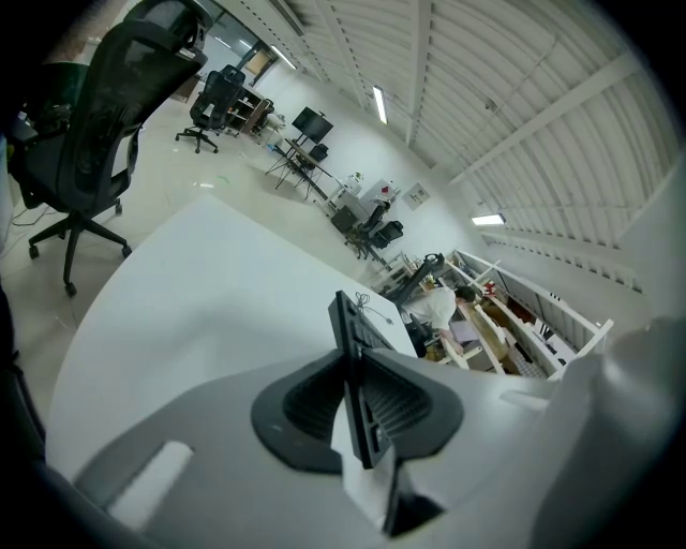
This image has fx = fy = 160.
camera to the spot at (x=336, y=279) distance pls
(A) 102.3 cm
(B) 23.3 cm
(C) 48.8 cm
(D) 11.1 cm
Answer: (C) 48.8 cm
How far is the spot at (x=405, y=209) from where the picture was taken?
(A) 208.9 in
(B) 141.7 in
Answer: (B) 141.7 in
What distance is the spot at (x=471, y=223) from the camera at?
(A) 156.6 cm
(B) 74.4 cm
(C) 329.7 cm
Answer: (C) 329.7 cm
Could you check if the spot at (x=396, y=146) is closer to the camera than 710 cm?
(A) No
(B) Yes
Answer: (B) Yes
